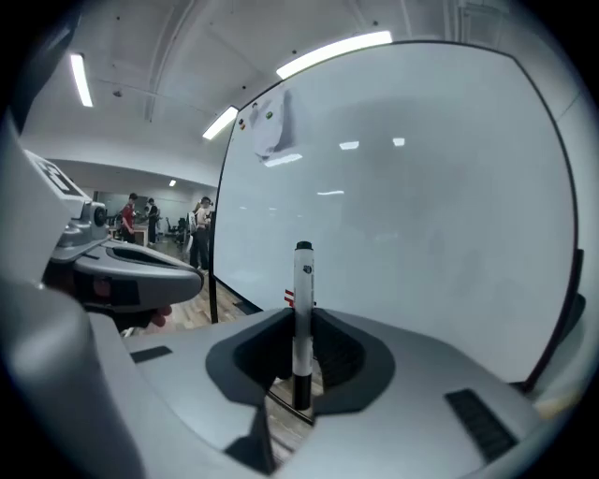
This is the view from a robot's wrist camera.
> Range to the whiteboard marker at pixel (302, 318)?
Options: 10.8 centimetres | 47.3 centimetres | 5.1 centimetres | 22.6 centimetres
10.8 centimetres
> Give me the range from the camera to the point at (411, 208).
Options: 20.6 centimetres | 6.6 centimetres | 11.7 centimetres | 36.3 centimetres
20.6 centimetres
> Distance of the point at (293, 229) from the lens?
Options: 8.6 centimetres | 4.3 centimetres | 34.9 centimetres | 17.3 centimetres
34.9 centimetres
> The whiteboard marker at pixel (302, 318) is how far from the point at (338, 178)?
Options: 27.3 centimetres | 16.8 centimetres
27.3 centimetres
